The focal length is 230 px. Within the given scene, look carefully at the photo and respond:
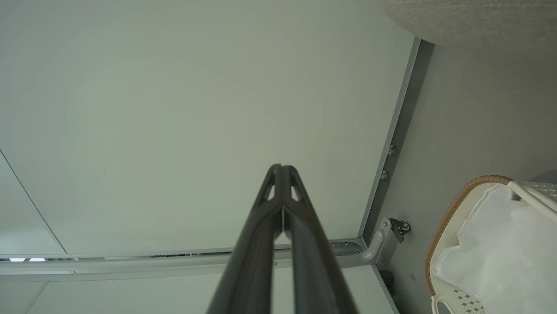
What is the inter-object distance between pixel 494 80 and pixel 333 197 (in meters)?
0.535

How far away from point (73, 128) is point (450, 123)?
3.205 feet

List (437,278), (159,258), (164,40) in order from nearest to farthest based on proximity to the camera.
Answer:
(437,278), (164,40), (159,258)

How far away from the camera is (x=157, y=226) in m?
0.783

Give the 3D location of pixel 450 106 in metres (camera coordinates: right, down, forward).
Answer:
(0.431, -0.125, 0.557)

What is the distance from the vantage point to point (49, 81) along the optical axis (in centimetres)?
51.0

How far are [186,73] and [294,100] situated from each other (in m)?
0.288

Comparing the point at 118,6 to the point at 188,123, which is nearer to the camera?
the point at 118,6

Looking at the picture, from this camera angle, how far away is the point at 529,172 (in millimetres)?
389

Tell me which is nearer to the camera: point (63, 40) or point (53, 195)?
point (63, 40)

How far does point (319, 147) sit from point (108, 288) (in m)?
0.818

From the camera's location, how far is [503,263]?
385mm

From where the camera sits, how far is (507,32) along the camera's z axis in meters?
0.160

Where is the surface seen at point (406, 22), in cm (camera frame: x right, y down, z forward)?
(16.0, -16.7, 27.4)

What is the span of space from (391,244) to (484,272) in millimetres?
429

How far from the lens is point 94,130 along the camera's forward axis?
1.916ft

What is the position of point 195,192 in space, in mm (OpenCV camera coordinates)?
(-268, 117, 730)

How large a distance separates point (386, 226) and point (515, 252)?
374 millimetres

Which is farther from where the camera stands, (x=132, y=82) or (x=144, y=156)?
(x=144, y=156)

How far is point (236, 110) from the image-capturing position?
0.619 metres

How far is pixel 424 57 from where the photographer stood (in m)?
0.624

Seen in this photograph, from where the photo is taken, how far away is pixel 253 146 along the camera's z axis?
678 mm

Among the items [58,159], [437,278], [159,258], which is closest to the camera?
[437,278]
